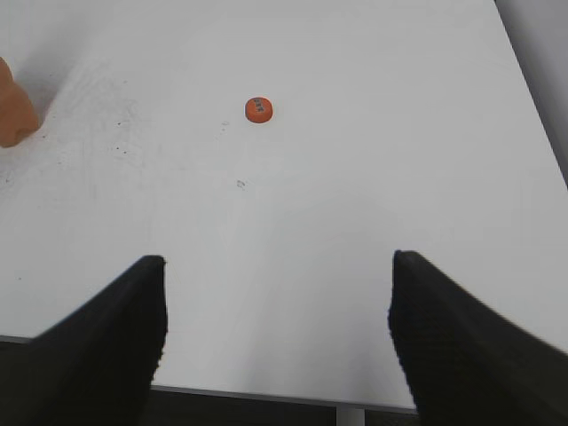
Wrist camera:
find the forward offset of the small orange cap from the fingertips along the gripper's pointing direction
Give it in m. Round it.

0.36

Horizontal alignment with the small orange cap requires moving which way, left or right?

left

